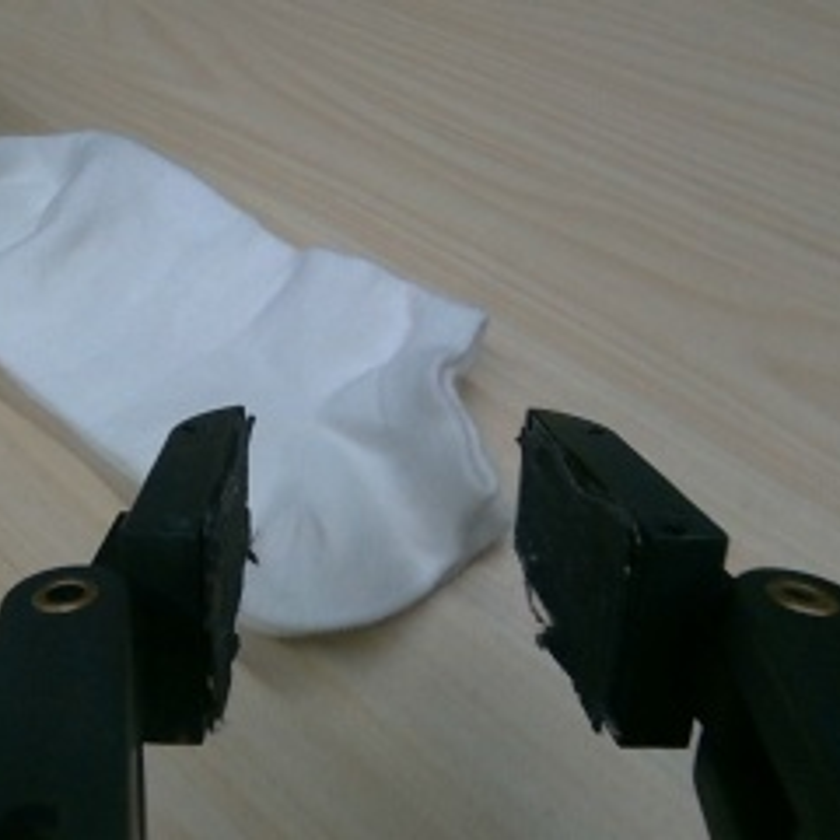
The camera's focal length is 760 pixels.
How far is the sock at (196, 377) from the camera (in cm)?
20.0
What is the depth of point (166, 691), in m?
0.074
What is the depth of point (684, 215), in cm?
22.9
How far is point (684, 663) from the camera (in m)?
0.071
